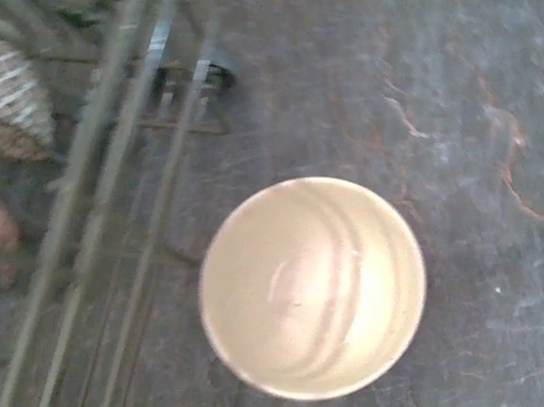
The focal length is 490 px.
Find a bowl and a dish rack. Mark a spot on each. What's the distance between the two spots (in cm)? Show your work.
Bowl: pixel (312, 281), depth ≈ 29.8 cm
Dish rack: pixel (101, 254), depth ≈ 34.0 cm
Difference in the image plane ≈ 14.9 cm
Depth difference = 34.0 - 29.8 = 4.2 cm
Total distance = √(difference in the image plane² + depth difference²) = √(14.9² + 4.2²) = 15.5 cm
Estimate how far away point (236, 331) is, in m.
0.255
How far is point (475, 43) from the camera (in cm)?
32.6
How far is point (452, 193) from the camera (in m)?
0.305
